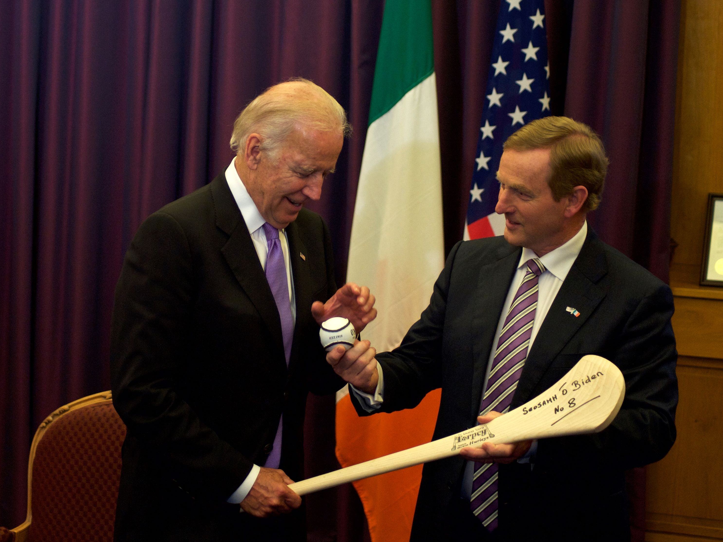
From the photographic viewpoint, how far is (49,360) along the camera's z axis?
3.37m

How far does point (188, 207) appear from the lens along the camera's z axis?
166 cm

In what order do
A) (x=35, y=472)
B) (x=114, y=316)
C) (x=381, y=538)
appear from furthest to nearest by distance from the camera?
(x=381, y=538) → (x=35, y=472) → (x=114, y=316)

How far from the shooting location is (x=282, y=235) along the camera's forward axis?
1835 mm

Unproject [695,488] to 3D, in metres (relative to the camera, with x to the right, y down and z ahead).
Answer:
(1.54, 1.01, 2.92)

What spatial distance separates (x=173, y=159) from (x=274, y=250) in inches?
65.7

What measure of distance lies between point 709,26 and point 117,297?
2.79 m

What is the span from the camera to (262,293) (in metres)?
1.66

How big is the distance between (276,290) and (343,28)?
1779mm

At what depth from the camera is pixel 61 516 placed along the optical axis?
7.33 feet

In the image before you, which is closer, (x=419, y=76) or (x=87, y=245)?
(x=419, y=76)

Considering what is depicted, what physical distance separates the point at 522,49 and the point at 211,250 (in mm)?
1682

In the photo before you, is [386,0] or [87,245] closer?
[386,0]

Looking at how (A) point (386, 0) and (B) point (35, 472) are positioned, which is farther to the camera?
(A) point (386, 0)

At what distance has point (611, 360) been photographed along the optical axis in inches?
64.2

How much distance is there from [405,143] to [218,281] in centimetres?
143

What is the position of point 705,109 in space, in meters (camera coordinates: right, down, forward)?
(1.58, -0.74, 2.90)

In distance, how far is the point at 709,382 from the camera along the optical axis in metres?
2.84

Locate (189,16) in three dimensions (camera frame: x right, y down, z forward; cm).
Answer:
(-88, -129, 319)

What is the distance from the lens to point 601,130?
268 centimetres

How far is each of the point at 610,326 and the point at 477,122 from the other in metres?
1.51

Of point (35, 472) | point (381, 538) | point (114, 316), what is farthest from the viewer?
point (381, 538)

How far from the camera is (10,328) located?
3.40m
